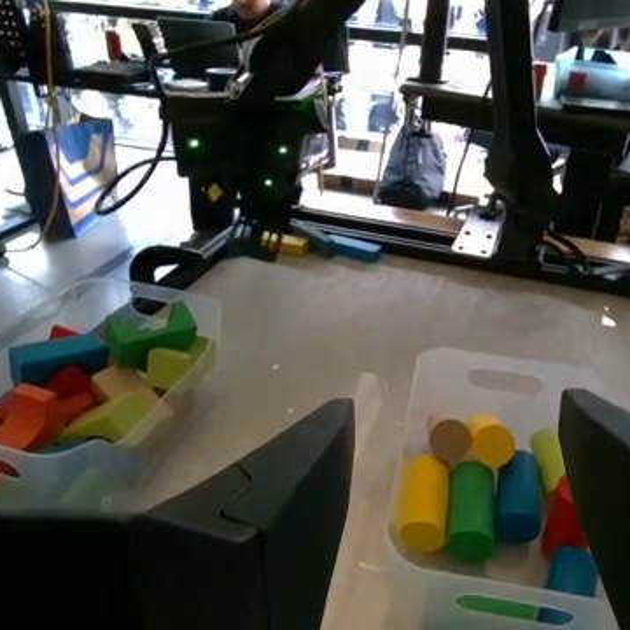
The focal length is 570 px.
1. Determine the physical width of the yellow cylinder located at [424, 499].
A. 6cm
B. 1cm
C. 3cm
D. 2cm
C
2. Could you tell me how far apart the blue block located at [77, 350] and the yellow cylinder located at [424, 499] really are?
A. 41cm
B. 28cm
B
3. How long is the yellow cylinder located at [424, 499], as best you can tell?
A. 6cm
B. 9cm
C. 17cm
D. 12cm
A
